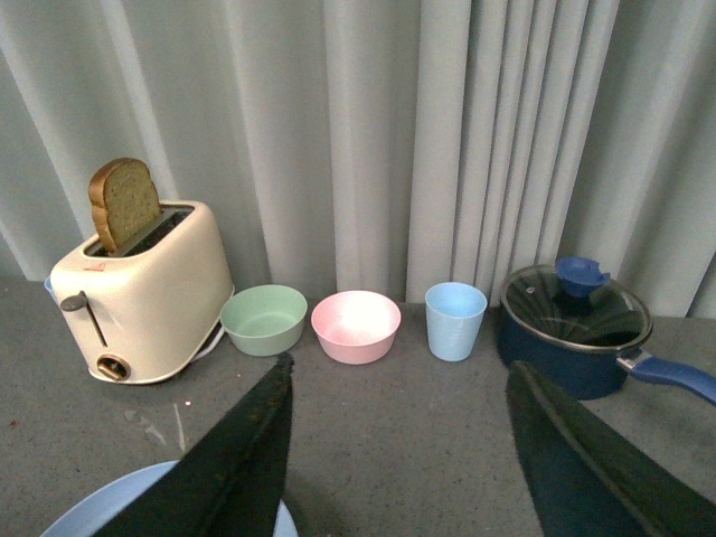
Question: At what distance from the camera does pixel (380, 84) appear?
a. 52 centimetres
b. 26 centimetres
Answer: a

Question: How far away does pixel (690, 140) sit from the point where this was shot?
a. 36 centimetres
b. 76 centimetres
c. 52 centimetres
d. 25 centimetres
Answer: c

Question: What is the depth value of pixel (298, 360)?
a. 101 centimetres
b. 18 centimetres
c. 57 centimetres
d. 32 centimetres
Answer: c

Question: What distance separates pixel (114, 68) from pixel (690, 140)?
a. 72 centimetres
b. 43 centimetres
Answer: a

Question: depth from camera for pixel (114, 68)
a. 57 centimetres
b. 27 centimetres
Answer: a

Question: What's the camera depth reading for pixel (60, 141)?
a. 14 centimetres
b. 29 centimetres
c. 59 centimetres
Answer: c

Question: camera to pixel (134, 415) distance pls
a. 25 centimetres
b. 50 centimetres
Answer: b

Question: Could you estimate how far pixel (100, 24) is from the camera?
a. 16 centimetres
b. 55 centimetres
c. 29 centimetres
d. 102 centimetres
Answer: b

